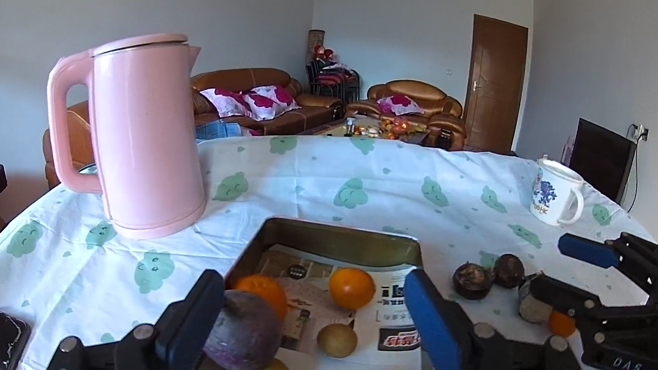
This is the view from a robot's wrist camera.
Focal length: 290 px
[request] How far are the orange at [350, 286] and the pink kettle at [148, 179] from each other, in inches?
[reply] Roughly 9.5 inches
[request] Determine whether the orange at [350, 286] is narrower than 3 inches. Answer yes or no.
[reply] Yes
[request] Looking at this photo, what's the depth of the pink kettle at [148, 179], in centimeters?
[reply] Roughly 28.3 centimeters
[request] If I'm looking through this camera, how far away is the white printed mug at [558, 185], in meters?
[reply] Roughly 0.346 meters
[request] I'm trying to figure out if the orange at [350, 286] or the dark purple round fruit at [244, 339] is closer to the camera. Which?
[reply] The dark purple round fruit
